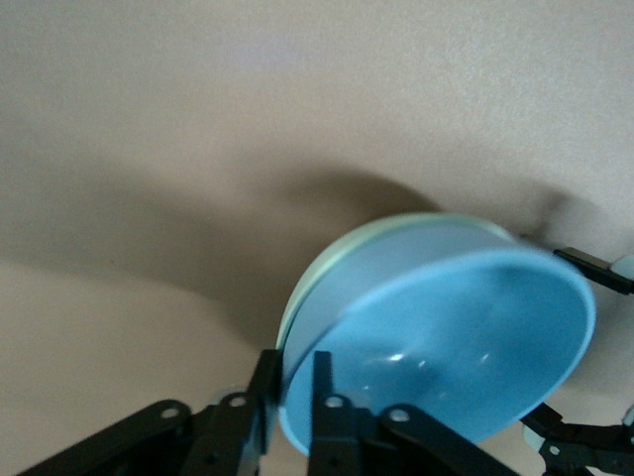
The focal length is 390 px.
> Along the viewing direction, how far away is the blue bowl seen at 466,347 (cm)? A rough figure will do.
22
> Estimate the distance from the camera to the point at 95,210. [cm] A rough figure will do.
19
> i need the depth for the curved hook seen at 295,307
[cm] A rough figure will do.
not in frame
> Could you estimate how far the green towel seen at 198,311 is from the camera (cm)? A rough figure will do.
can't see any green towel
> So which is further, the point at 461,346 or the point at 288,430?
point at 461,346
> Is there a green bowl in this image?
yep
